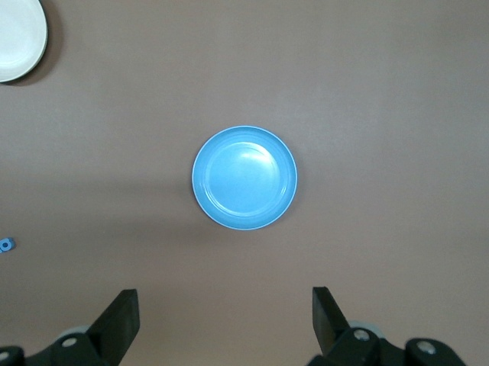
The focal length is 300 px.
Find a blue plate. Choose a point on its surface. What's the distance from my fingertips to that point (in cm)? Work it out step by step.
Where the fingertips would meet: at (226, 291), depth: about 16.4 cm
Blue plate: at (245, 171), depth: about 57.4 cm
Ahead = object depth - fingertip depth = 57.4 - 16.4 = 41.0 cm
Right of the fingertips: about 1.0 cm
Down from the fingertips: about -8.5 cm
Straight-line distance = sqrt(ahead^2 + right^2 + down^2) = sqrt(41.0^2 + 1.0^2 + (-8.5)^2) = 41.9 cm
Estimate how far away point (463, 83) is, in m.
0.558
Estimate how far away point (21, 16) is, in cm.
54.5
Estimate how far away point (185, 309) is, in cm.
61.3
